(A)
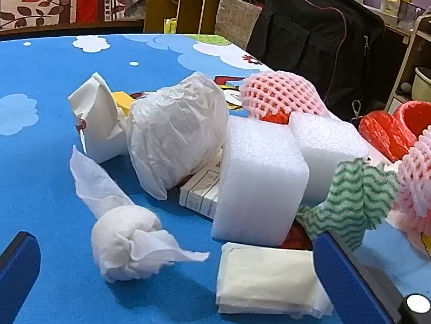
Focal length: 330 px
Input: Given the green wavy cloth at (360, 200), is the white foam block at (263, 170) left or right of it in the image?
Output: Left
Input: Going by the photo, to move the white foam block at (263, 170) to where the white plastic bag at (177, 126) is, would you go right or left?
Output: Left
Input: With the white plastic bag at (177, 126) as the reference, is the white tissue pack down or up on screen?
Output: Down
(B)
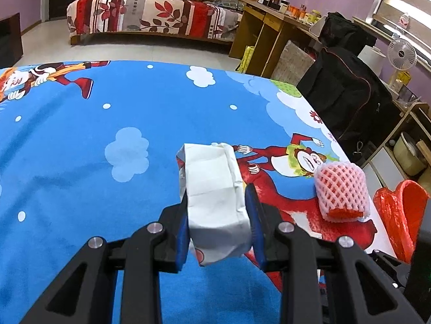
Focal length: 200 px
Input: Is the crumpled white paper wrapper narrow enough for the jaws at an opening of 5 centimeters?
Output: Yes
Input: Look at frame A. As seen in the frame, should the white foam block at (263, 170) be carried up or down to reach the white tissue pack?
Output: Down
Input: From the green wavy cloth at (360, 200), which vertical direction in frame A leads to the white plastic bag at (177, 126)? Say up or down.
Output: Up
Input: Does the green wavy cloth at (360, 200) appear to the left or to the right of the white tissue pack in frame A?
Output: Right
